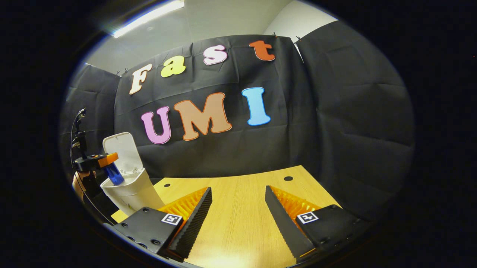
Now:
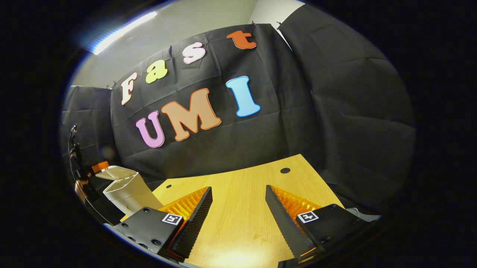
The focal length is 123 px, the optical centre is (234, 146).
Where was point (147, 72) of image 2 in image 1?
[163, 65]
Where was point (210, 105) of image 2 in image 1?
[224, 110]
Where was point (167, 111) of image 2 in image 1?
[180, 108]
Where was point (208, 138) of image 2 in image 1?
[216, 142]
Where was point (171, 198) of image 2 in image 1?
[170, 198]
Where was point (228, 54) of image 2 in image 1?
[248, 63]
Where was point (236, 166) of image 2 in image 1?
[238, 171]
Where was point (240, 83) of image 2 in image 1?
[256, 93]
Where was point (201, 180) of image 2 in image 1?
[202, 182]
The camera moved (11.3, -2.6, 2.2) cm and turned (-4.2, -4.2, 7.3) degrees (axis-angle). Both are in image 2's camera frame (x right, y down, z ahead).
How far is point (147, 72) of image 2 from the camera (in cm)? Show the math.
Same point in image 1: (163, 65)
Lens distortion: too large to triangulate
Depth by eye ≈ 71.5 cm
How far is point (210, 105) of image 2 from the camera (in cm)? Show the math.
Same point in image 1: (224, 110)
Lens distortion: too large to triangulate
Depth by eye ≈ 79.6 cm
